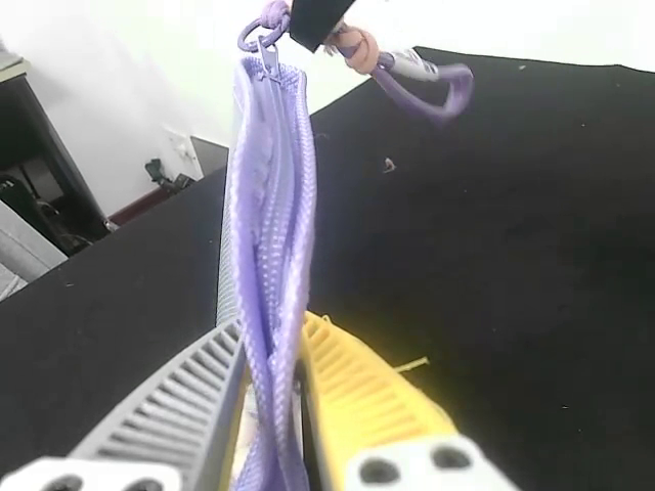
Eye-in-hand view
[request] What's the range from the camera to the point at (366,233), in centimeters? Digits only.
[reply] 41.2
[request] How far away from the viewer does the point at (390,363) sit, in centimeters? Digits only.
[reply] 30.4
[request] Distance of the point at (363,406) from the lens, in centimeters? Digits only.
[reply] 9.3
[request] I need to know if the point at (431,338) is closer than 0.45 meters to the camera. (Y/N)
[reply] Y
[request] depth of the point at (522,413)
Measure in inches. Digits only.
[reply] 10.3
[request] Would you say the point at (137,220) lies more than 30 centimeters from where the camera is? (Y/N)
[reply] Y
